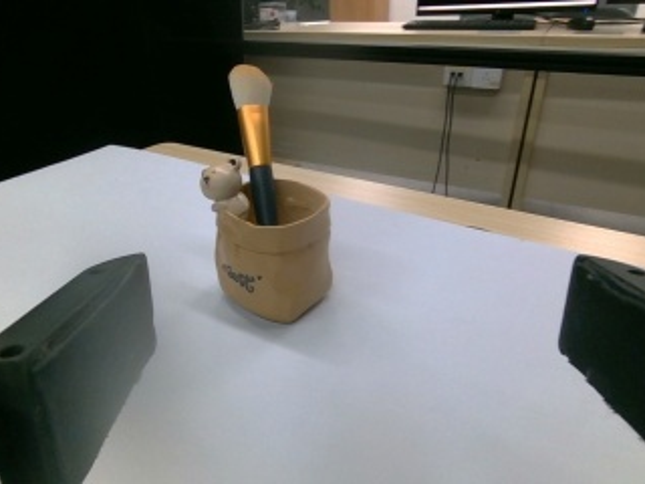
What's the distance to the tan pot at x=275, y=265 from the camera position? Answer in a sentence. Answer: From where the picture was taken, the tan pot at x=275, y=265 is about 0.9 feet away.
So how far away from us is pixel x=164, y=240 in this picture? Answer in a sentence. Answer: Relative to the camera, pixel x=164, y=240 sits at a depth of 1.3 feet.
From where this photo was taken, how far away is pixel x=553, y=160? Answer in a sentence. Answer: Pixel x=553, y=160 sits 4.5 feet from the camera.
